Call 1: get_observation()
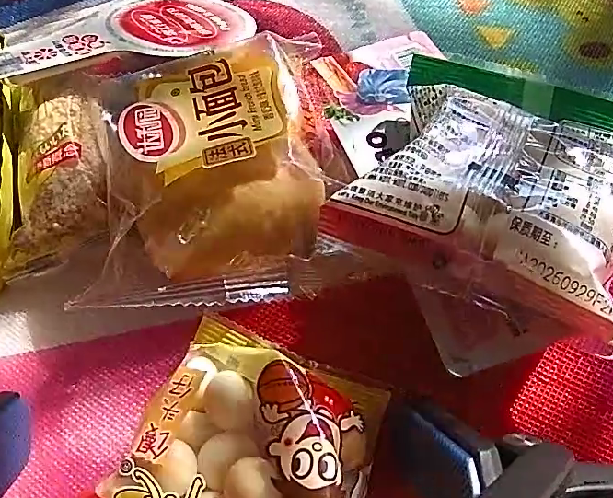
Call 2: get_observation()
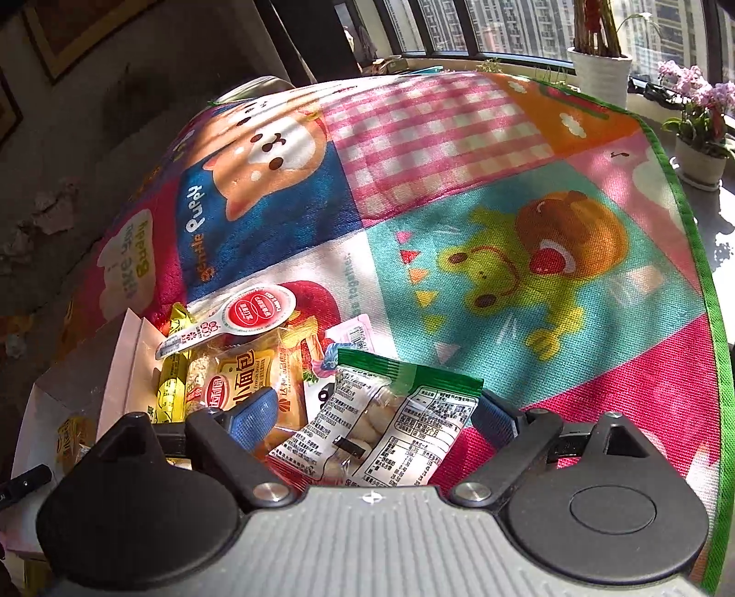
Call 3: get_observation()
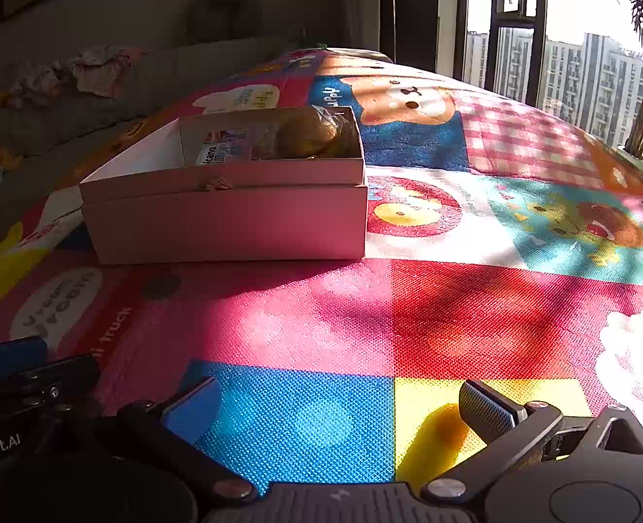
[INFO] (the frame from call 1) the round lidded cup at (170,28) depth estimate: 0.24 meters.
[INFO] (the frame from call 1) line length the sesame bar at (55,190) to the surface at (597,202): 0.15 meters.
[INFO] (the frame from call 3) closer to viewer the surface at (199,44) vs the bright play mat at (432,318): The bright play mat at (432,318).
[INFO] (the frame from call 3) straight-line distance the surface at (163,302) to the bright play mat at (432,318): 0.16 meters.
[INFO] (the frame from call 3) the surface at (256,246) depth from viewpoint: 0.23 meters.
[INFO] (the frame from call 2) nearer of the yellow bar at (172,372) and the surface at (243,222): The yellow bar at (172,372).
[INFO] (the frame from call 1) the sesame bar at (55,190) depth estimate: 0.19 meters.
